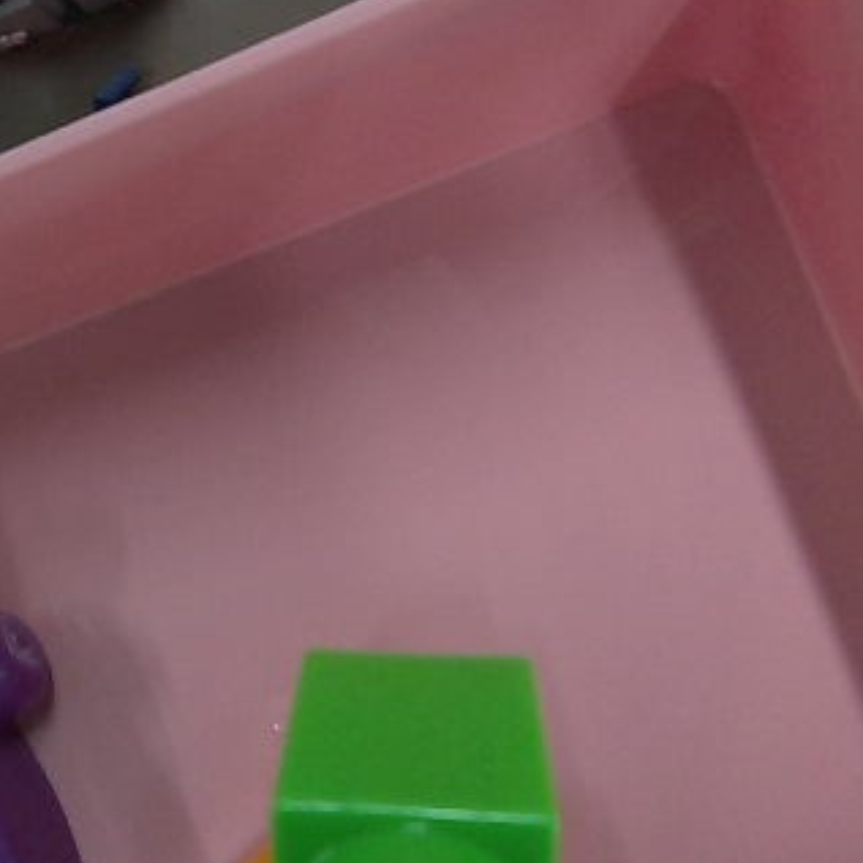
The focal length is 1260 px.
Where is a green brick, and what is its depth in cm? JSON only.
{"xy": [412, 785], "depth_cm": 13.8}
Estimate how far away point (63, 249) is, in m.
0.274
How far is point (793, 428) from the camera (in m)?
0.288
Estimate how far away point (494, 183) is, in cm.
30.9
